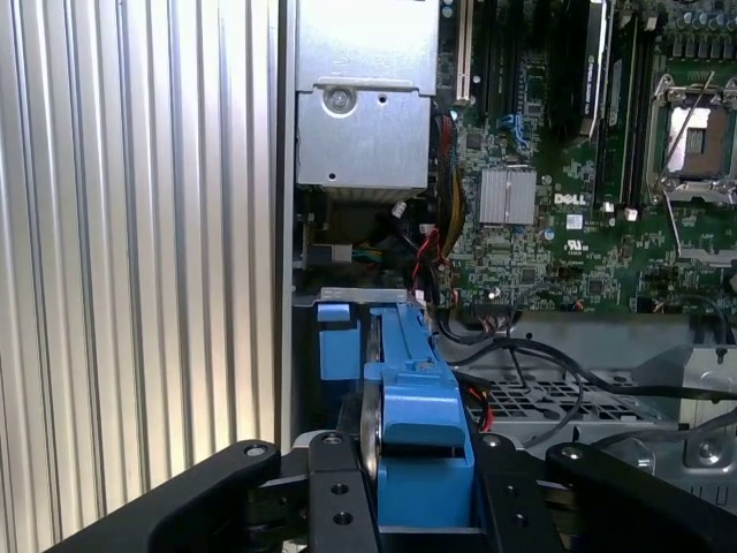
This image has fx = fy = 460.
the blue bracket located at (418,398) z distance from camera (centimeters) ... 11
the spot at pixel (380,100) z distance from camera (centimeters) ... 22
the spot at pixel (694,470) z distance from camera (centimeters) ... 31
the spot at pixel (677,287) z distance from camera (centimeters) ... 38
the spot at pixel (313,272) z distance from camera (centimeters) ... 25
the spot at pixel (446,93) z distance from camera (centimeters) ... 35
